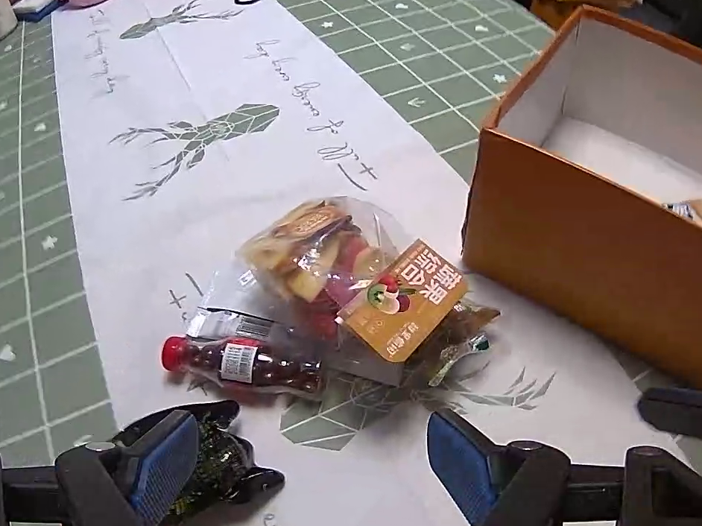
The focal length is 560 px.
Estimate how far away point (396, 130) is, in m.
0.456
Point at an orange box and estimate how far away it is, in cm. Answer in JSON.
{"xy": [625, 122], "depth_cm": 41.1}
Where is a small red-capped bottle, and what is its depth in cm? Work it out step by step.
Pixel: (248, 364)
Edge pixels: (161, 353), (323, 373)
Span in the image = √((323 − 161)² + (373 − 353)²) = 163 px
True span ≈ 9.7 cm
Distance = focal length × true span / span in the image = 560 × 9.7 / 163 = 33.3 cm
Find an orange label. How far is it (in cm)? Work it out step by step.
Pixel: (402, 307)
Edge pixels: (379, 277), (434, 327)
Span in the image = √((434 − 379)² + (327 − 277)²) = 74 px
True span ≈ 3.7 cm
Distance = focal length × true span / span in the image = 560 × 3.7 / 74 = 28.0 cm
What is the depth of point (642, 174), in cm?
40.3
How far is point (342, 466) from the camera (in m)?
0.292
